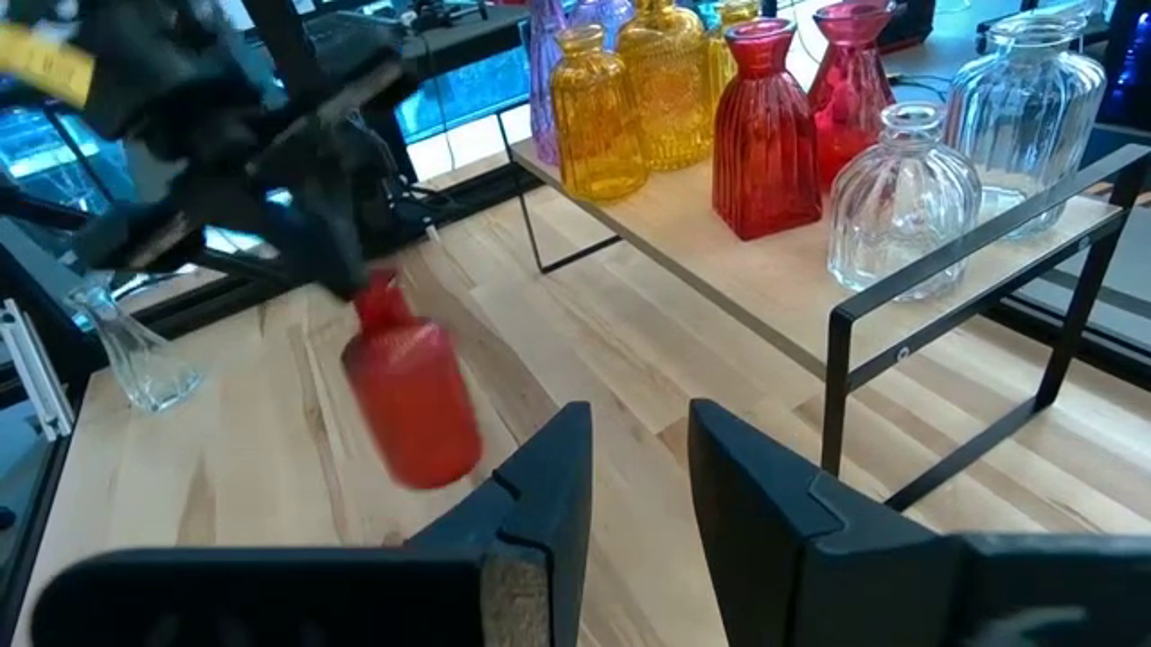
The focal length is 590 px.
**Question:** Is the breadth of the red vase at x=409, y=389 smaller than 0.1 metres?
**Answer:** yes

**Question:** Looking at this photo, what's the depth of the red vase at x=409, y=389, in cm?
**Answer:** 30.8 centimetres

